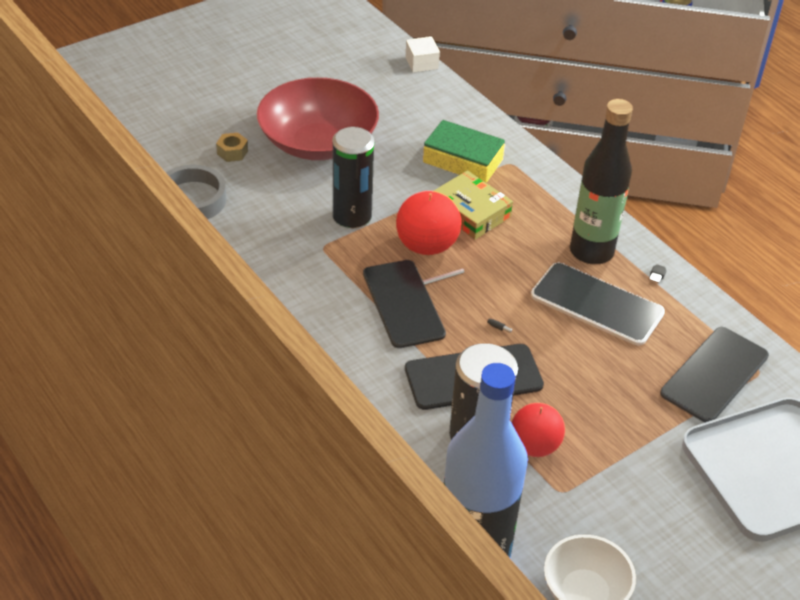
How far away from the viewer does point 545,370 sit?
1.540 meters

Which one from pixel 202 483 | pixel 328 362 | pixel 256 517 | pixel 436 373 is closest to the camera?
pixel 328 362

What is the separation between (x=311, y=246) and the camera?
168.0cm

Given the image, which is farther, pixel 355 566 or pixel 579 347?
pixel 579 347

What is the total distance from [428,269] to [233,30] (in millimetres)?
614

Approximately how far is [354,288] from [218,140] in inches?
13.10

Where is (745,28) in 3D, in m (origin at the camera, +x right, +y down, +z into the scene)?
(0.645, -0.507, 2.399)

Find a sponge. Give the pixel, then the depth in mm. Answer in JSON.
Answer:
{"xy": [463, 150], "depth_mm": 1776}

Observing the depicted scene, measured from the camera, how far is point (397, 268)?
5.393 feet

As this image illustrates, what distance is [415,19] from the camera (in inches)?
98.86

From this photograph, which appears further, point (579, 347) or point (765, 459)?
point (579, 347)

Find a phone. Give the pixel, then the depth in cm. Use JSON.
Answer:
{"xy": [598, 303], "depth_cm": 161.3}

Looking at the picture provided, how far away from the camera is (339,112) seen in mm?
1866

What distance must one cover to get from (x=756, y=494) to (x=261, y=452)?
2.099ft

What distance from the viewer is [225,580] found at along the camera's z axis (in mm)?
1302

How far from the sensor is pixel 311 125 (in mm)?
1856

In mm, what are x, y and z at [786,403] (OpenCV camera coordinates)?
(455, 122, 1511)

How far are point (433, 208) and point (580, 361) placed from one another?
269 millimetres

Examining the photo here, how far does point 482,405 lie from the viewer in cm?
114.3
